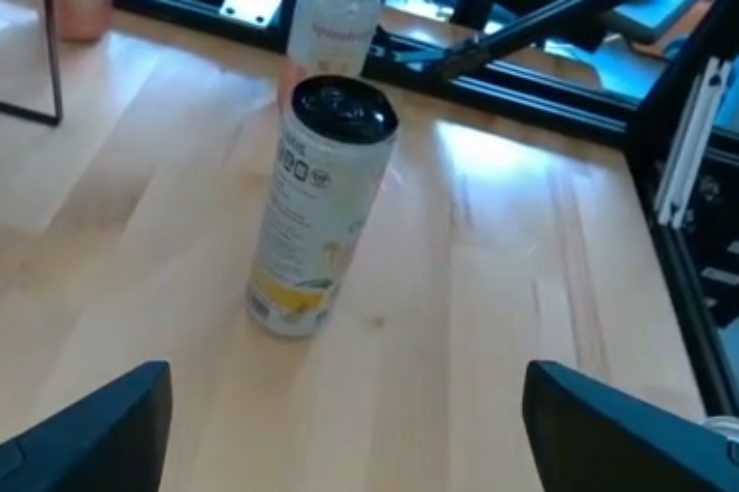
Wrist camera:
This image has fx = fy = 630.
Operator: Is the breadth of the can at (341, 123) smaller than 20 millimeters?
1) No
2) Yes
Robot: 1
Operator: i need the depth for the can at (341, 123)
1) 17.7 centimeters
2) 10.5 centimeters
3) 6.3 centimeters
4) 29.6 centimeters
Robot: 4
